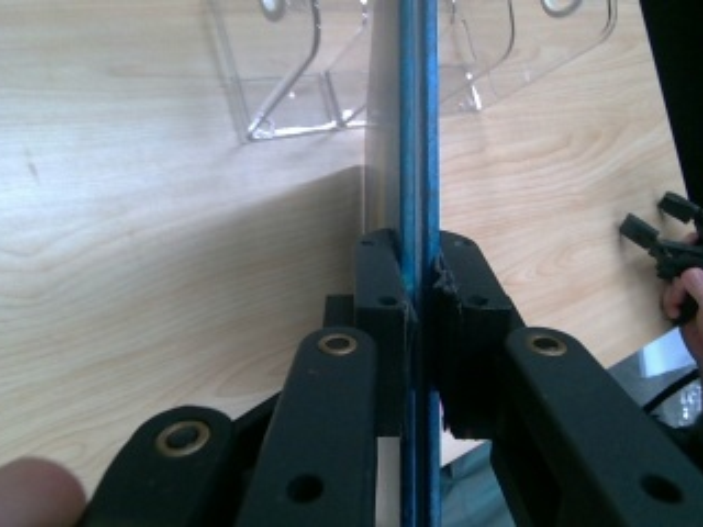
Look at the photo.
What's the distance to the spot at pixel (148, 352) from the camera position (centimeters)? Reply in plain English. Approximately 31.1 centimetres.
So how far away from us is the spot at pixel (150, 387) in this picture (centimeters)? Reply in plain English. 31.0 centimetres from the camera.
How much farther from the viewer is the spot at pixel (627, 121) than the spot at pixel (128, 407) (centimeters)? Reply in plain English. 26.4 centimetres.
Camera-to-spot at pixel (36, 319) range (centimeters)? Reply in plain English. Its depth is about 28.5 centimetres.
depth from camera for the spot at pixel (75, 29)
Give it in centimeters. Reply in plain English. Depth: 30.9 centimetres.
